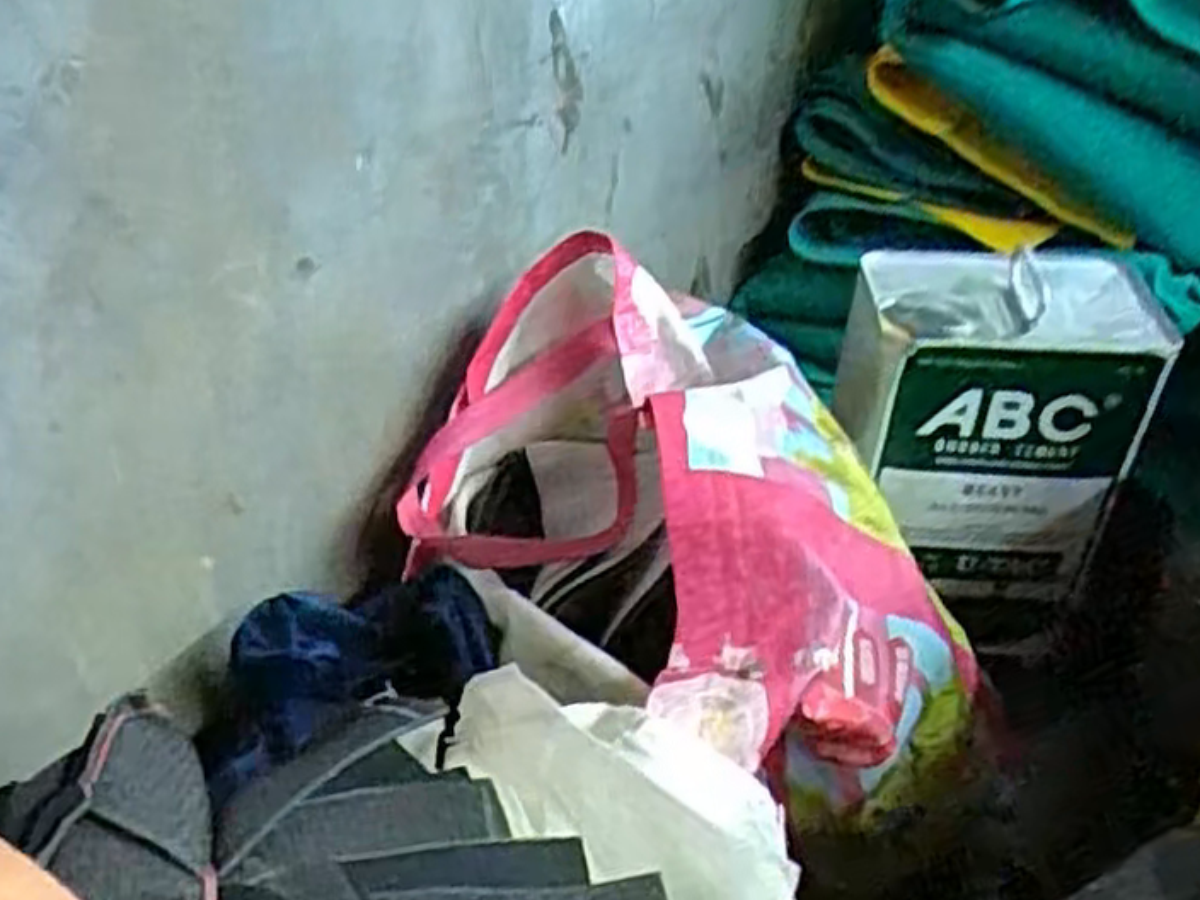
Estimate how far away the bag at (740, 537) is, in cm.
64.9
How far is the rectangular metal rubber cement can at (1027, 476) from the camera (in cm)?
75.1
